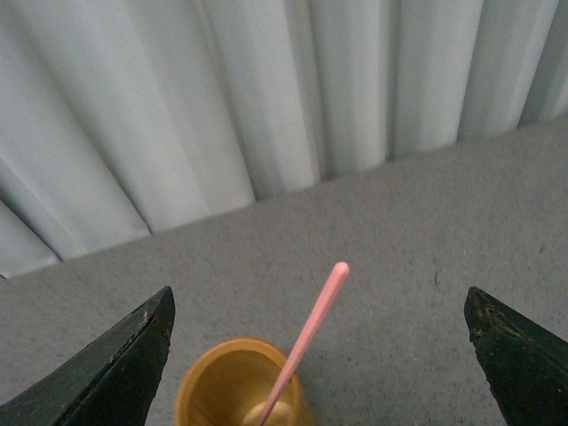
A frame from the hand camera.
how far to the cup at (225, 388) from gripper tips in each direction
A rough figure will do. left by 54 millimeters, down by 182 millimeters and forward by 94 millimeters
